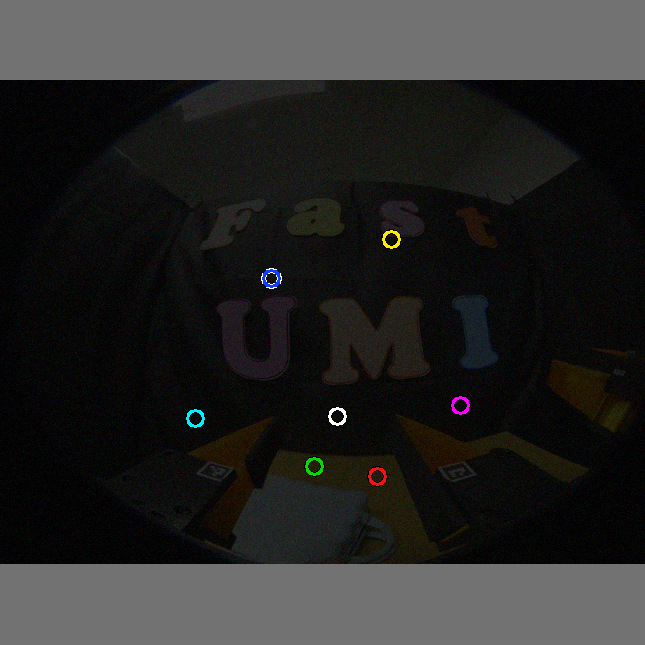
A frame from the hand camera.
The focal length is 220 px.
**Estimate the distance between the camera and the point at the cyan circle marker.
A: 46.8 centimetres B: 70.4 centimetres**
B: 70.4 centimetres

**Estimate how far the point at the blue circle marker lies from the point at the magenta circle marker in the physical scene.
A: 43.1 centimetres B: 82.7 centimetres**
B: 82.7 centimetres

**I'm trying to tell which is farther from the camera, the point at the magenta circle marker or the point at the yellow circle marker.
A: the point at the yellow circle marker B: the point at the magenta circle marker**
A: the point at the yellow circle marker

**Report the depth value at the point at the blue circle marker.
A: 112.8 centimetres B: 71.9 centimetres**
B: 71.9 centimetres

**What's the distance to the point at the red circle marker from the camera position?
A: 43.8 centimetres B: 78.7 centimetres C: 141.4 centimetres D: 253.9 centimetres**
A: 43.8 centimetres

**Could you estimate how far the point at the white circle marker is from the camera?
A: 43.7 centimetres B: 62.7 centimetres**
B: 62.7 centimetres

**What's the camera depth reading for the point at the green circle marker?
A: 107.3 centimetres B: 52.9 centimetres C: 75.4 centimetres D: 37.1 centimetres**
B: 52.9 centimetres

